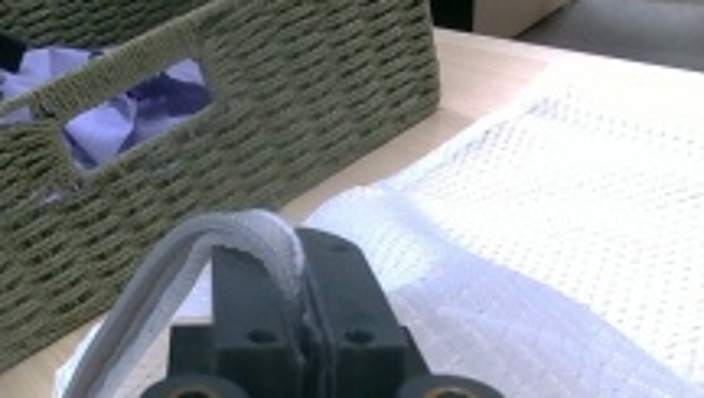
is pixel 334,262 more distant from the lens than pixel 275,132 no
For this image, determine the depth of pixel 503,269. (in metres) 0.321 m
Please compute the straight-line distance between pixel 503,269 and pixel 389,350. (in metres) 0.250 m
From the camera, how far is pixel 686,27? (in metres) 1.667 m
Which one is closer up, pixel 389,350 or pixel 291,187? pixel 389,350
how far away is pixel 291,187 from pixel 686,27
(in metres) 1.496 m
